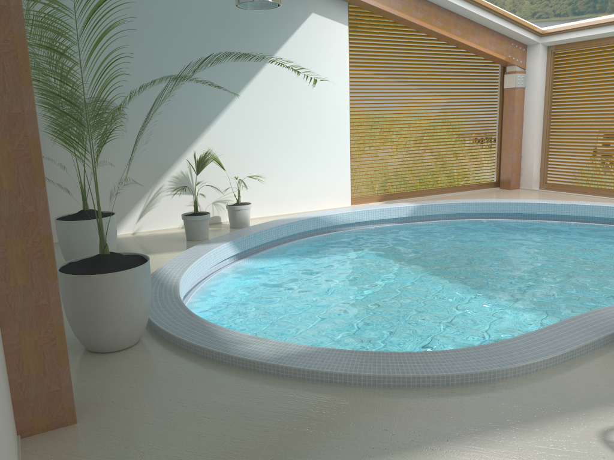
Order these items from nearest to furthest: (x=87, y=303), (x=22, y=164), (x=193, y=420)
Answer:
(x=22, y=164), (x=193, y=420), (x=87, y=303)

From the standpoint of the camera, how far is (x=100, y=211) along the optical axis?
3916 millimetres

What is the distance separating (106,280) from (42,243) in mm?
977

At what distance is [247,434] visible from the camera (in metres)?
2.88

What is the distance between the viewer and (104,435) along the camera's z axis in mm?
2915

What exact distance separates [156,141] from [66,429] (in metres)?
5.84

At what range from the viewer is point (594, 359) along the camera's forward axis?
11.9 ft

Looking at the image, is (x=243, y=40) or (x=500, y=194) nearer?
(x=243, y=40)

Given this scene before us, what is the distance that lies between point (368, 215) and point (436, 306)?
4081 millimetres

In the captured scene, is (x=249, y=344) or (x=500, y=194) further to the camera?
(x=500, y=194)

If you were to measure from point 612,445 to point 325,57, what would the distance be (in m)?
7.93

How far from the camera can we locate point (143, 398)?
3292 millimetres

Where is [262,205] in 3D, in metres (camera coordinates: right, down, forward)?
(-0.77, -0.43, 9.22)

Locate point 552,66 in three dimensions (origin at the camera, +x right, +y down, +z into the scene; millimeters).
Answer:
(5109, -3412, 11065)

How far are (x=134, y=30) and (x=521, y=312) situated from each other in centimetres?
646

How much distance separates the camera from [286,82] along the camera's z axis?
29.7 ft

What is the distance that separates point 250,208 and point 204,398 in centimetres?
603

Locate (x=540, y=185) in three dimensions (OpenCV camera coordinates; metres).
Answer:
(5.12, -0.98, 11.65)

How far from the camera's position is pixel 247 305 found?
5.65 meters

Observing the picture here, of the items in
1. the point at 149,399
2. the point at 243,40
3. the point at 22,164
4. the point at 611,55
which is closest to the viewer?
the point at 22,164

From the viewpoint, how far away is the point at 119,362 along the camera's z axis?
380 cm

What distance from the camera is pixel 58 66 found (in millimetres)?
3320

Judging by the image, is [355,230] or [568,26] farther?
[568,26]
